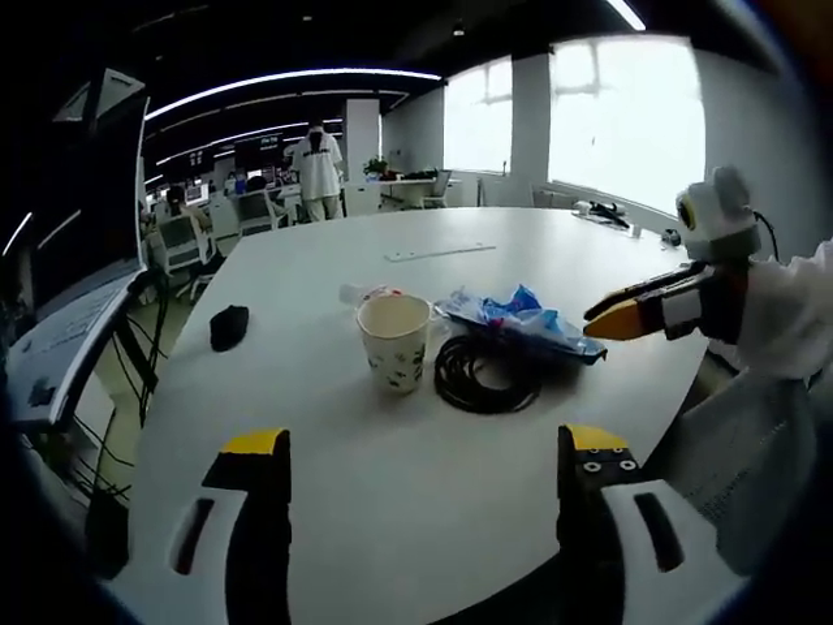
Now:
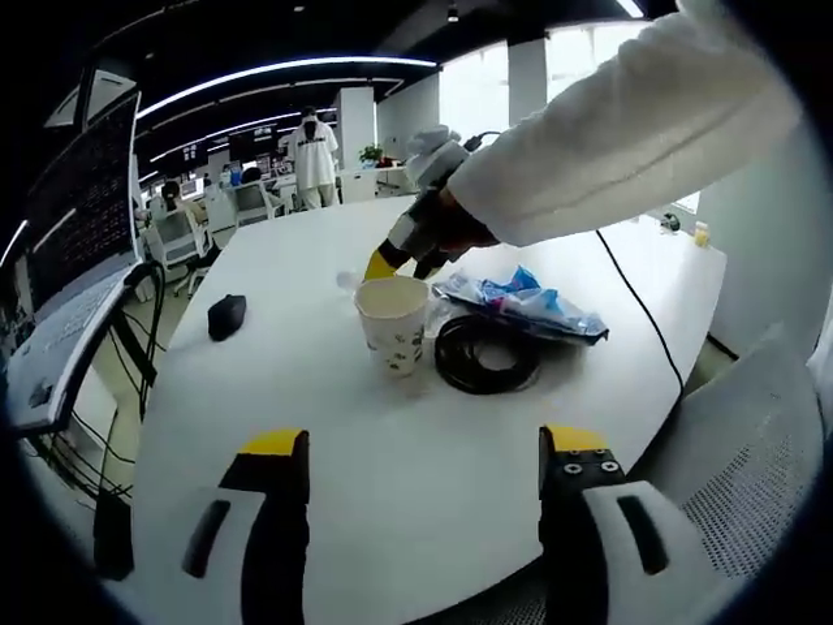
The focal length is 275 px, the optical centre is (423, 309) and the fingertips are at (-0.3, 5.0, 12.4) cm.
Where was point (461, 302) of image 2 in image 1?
[462, 321]
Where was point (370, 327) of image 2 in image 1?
[371, 344]
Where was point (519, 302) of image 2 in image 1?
[520, 322]
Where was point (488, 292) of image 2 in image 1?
[489, 311]
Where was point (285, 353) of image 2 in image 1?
[287, 366]
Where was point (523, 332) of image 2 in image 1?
[523, 352]
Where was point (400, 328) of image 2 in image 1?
[401, 347]
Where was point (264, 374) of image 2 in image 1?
[265, 386]
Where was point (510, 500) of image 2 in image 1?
[508, 515]
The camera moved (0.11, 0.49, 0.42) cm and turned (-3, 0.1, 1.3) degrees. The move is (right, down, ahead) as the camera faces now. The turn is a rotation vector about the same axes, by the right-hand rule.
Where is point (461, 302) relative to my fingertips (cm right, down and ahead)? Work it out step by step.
In image 1: (462, 321)
Lens distortion: small
Without the rotation = (462, 321) rotated by (3, -0.1, -1.3) degrees = (462, 306)
Shift in y = 306 - 302 = 4 px, too small to triangulate
Depth by eye ≈ 31.6 cm
Right of the camera = (x - centre x) · depth / focal length = (461 - 423) · 31.6 / 275 = 4.4 cm
Down from the camera = (y - centre y) · depth / focal length = (302 - 309) · 31.6 / 275 = -0.8 cm
Offset = (right, down, depth) - fingertips = (4.4, -0.8, 31.6) - (-0.3, 5.0, 12.4) = (4.7, -5.8, 19.2) cm
Would the fingertips close on that exact spot? no
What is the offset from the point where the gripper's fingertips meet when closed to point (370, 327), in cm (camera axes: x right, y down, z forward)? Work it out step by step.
In image 1: (371, 344)
Lens distortion: small
Without the rotation = (371, 344) rotated by (3, -0.1, -1.3) degrees = (371, 331)
Shift in y = 331 - 327 = 4 px, too small to triangulate
Depth by eye ≈ 23.0 cm
Right of the camera = (x - centre x) · depth / focal length = (370 - 423) · 23.0 / 275 = -4.4 cm
Down from the camera = (y - centre y) · depth / focal length = (327 - 309) · 23.0 / 275 = 1.5 cm
Offset = (right, down, depth) - fingertips = (-4.4, 1.5, 23.0) - (-0.3, 5.0, 12.4) = (-4.1, -3.5, 10.6) cm
Would the fingertips close on that exact spot? no
